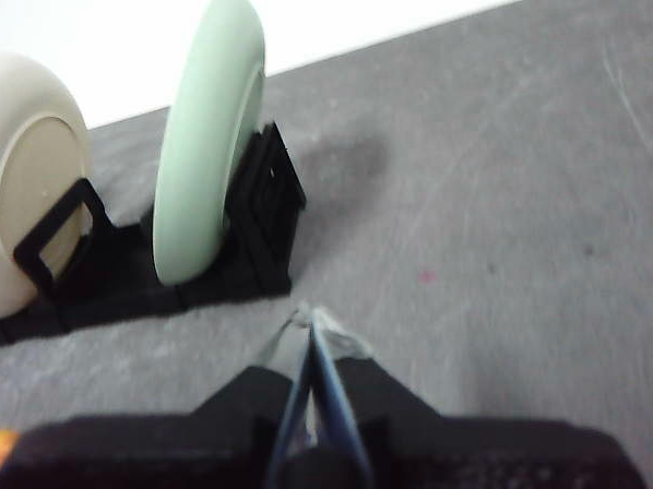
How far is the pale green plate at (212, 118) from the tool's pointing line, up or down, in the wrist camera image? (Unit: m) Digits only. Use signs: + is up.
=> 0.033
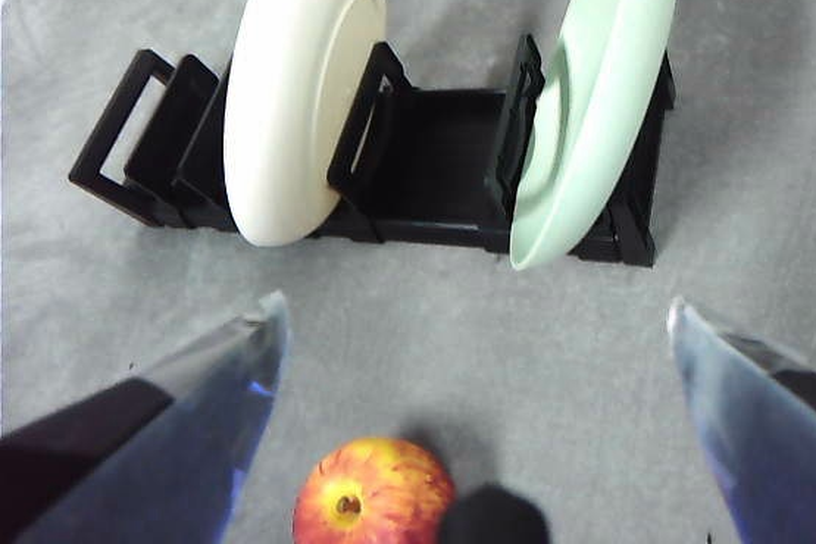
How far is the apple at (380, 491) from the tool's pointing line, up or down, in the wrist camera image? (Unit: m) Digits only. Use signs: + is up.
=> -0.160
